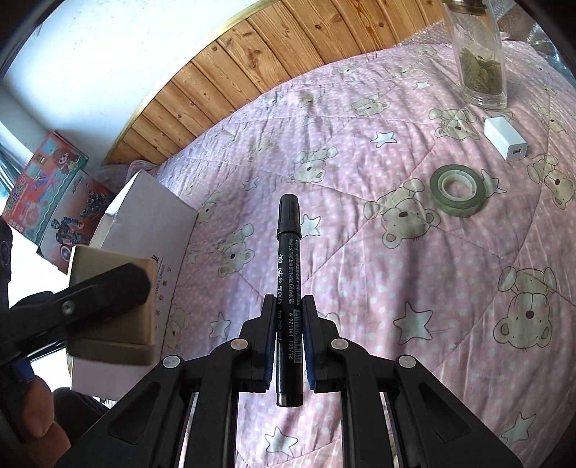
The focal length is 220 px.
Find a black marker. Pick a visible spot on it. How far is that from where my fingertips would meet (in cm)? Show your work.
Where the fingertips would meet: pixel (289, 305), depth ~ 12.9 cm
Black marker: pixel (288, 337), depth ~ 10.5 cm
Forward = object depth - fingertip depth = 10.5 - 12.9 = -2.4 cm
Right of the fingertips ~ -0.1 cm
Down from the fingertips ~ 1.1 cm
Straight-line distance = sqrt(forward**2 + right**2 + down**2) = sqrt((-2.4)**2 + (-0.1)**2 + 1.1**2) = 2.6 cm
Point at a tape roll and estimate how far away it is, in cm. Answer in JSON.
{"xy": [463, 207], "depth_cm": 12.3}
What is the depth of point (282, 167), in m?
0.27
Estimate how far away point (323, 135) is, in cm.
25.9
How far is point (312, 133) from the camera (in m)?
0.27
